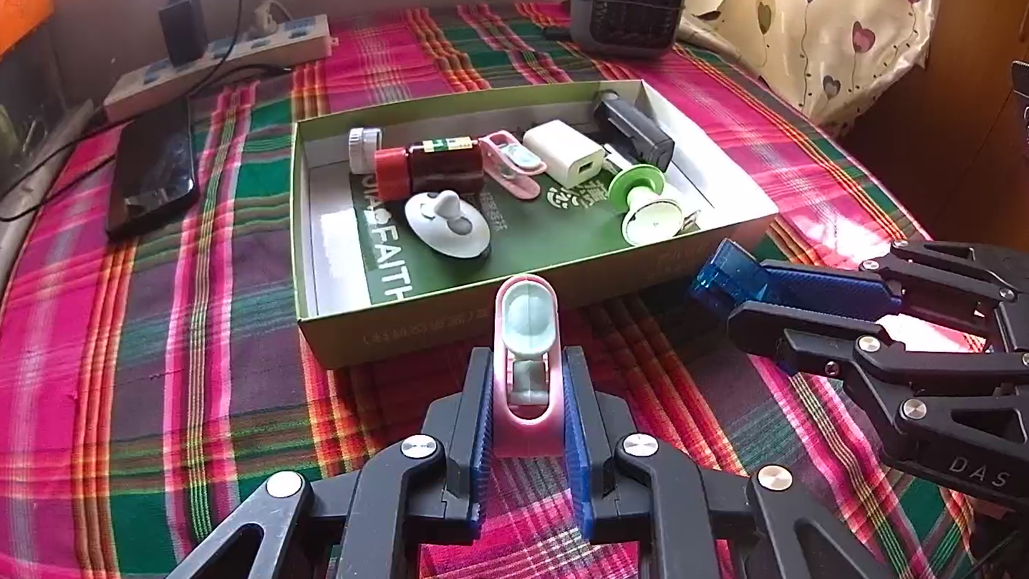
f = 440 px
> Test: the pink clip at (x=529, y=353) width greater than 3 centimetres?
No
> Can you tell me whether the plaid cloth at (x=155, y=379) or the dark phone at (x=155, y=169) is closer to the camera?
The plaid cloth
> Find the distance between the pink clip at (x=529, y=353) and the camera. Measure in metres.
About 0.110 metres
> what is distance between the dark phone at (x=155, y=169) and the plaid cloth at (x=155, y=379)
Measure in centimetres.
About 16.6 centimetres
